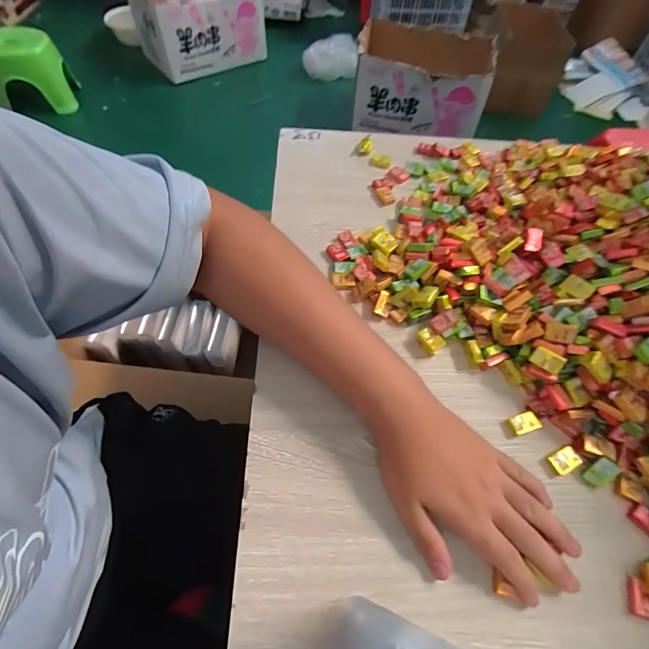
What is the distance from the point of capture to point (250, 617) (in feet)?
0.87

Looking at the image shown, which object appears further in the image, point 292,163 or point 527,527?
point 292,163

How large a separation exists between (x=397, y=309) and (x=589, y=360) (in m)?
0.18

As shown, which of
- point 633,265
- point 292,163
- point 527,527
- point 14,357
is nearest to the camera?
point 14,357

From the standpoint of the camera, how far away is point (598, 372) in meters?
0.33

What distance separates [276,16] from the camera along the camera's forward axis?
2.09 metres

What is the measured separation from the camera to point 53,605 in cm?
32.2

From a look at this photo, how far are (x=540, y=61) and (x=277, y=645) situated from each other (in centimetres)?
207.8

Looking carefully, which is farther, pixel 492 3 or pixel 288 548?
pixel 492 3

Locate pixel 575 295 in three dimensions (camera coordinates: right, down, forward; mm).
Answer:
(250, -29, 370)

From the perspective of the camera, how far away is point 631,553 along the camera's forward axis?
0.31 m

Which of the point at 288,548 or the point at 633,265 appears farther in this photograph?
the point at 633,265

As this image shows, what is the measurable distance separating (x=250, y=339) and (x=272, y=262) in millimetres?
716

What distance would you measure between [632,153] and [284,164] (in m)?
0.46

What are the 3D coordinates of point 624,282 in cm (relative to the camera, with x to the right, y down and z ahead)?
(29.0, -4.1, 36.0)

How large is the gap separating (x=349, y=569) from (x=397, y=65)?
1573 millimetres

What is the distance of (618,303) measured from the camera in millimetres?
352

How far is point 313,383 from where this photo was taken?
1.200ft

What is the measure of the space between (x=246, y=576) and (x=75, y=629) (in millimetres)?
225

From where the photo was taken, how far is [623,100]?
172.1 centimetres

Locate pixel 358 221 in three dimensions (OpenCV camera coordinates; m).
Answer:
(0.044, -0.135, 0.484)

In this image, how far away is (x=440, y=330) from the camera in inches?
15.07

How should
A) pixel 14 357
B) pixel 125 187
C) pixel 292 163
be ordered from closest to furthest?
pixel 14 357 < pixel 125 187 < pixel 292 163
